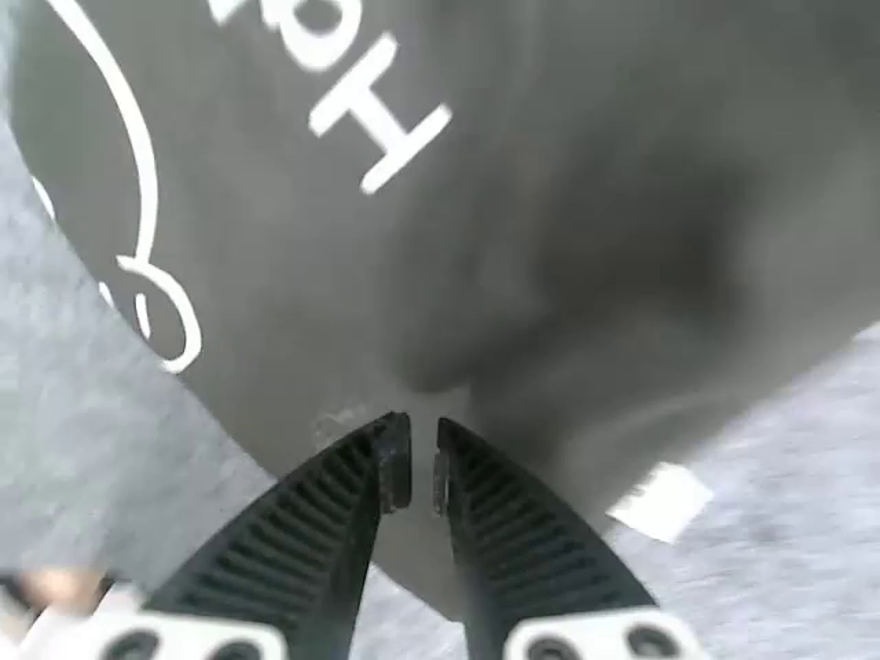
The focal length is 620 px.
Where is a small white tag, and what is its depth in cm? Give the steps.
Location: (670, 498)
Edges: (636, 530), (692, 474)
Size in pixels = √((692 - 636)² + (530 - 474)²) = 79 px
Real size ≈ 3.2 cm
Distance from the camera = focal length · real size / size in pixels = 620 · 3.2 / 79 = 25.1 cm
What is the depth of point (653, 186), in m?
0.19
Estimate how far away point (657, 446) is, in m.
0.24
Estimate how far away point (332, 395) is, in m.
0.22
